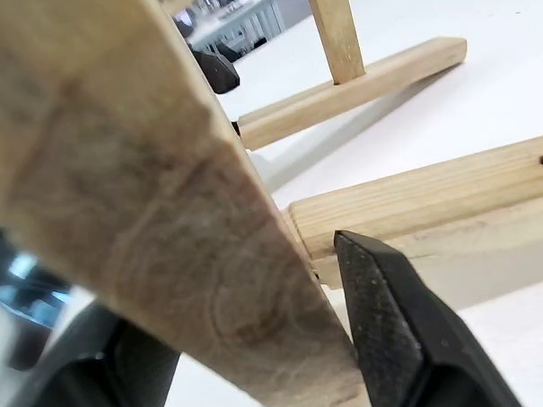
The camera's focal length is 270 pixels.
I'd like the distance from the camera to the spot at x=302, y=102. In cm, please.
It's about 24.0cm away.
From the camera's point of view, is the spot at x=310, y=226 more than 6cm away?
Yes
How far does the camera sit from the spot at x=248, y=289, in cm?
6.2cm, roughly.
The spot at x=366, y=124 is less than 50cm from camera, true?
Yes
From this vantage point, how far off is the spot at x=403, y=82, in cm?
The spot at x=403, y=82 sits about 24.5cm away.
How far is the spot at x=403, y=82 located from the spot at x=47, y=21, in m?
Estimated: 0.266m.
